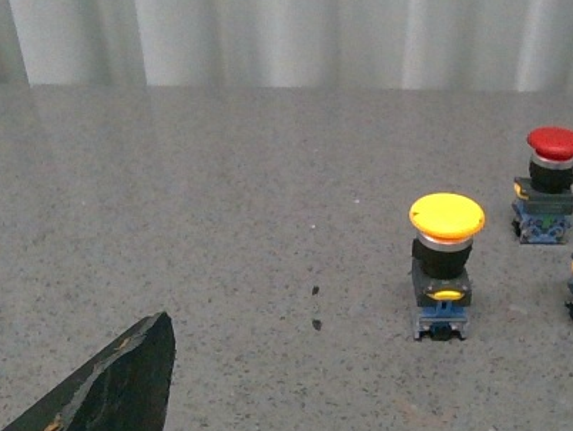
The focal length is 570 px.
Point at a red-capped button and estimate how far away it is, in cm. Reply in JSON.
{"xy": [552, 142], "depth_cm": 37.7}
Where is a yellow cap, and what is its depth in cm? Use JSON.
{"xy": [441, 216], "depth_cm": 29.1}
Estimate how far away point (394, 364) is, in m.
0.303
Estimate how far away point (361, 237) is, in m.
0.412
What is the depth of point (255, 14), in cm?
69.1
